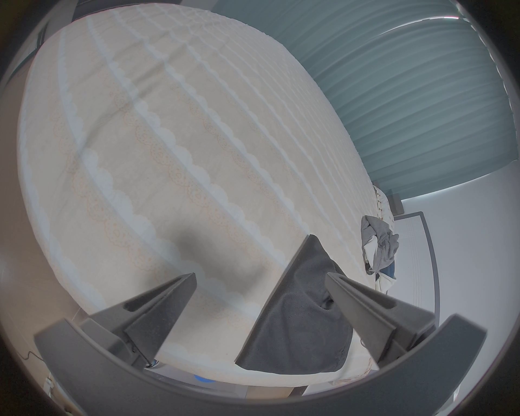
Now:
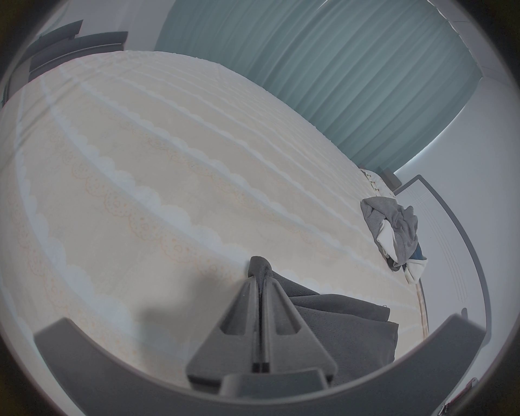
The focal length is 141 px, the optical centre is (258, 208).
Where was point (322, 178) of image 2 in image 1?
[344, 192]
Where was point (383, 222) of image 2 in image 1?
[373, 237]
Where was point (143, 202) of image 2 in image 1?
[276, 193]
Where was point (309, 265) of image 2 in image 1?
[327, 242]
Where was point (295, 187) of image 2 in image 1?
[329, 197]
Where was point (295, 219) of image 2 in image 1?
[326, 217]
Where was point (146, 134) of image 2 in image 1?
[268, 141]
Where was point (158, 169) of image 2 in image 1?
[279, 173]
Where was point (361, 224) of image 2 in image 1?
[357, 232]
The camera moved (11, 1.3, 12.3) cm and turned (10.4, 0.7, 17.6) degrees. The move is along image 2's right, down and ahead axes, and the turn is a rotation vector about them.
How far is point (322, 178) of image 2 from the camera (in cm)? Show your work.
Same point in image 1: (344, 192)
Lens distortion: too large to triangulate
Depth by eye ~ 31.5 cm
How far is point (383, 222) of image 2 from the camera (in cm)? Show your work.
Same point in image 1: (373, 237)
Lens distortion: too large to triangulate
Depth by eye ~ 33.0 cm
